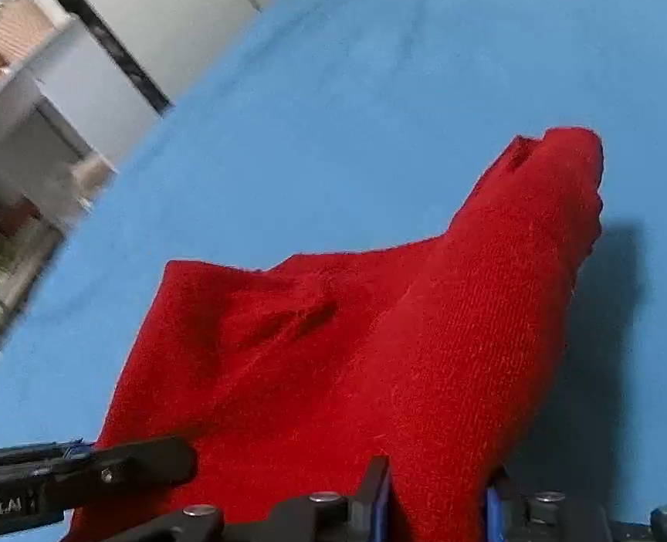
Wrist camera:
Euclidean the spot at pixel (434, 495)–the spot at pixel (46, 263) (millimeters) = 1330
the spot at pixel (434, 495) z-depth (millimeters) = 119
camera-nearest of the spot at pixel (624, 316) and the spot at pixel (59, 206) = spot at pixel (624, 316)
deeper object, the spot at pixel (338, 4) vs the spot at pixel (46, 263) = spot at pixel (46, 263)
